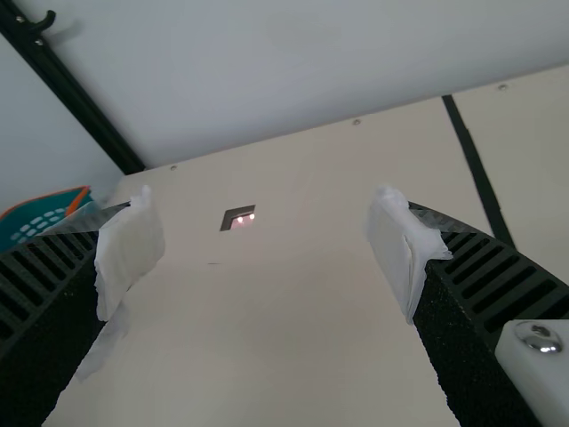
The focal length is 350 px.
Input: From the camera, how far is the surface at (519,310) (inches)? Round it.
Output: 3 in
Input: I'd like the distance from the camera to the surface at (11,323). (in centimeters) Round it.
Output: 7 cm
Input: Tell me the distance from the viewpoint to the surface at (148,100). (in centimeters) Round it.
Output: 78 cm
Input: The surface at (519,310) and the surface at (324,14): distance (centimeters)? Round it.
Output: 66 cm
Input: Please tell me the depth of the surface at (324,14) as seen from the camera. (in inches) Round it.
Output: 24 in
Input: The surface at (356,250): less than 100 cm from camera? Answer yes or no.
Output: yes
